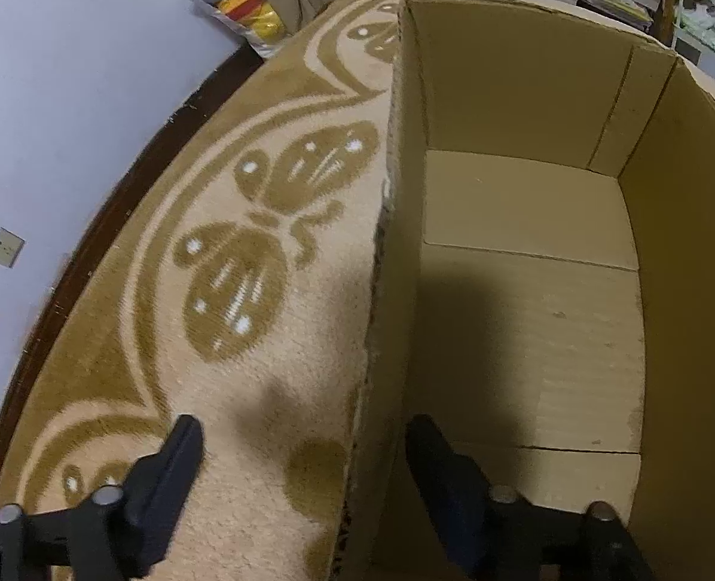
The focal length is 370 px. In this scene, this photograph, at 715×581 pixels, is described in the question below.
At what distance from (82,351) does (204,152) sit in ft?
0.66

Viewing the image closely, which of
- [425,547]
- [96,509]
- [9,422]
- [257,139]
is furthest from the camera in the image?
[9,422]

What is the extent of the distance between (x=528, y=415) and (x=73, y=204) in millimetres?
1058

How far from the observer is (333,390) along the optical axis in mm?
183

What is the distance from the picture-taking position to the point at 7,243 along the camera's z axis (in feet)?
1.98

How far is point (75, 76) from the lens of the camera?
595 millimetres

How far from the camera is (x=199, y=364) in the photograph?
0.680ft

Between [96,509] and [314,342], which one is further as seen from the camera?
[314,342]

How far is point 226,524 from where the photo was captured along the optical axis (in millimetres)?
160

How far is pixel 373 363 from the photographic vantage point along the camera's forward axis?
7.4 cm

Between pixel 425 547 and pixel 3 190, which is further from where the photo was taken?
pixel 3 190

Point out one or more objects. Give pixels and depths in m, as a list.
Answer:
- tan patterned blanket [238,388]: 0.194 m
- empty cardboard box [537,317]: 0.171 m

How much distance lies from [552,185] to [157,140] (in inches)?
41.30

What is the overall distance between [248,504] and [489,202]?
212 millimetres

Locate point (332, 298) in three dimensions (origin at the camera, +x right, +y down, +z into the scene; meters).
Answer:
(-0.014, 0.004, 0.205)

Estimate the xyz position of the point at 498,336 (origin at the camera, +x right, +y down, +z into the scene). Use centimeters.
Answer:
(7.0, 2.1, 17.1)

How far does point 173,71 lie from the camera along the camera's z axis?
2.741ft

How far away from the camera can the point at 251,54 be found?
101.5 centimetres
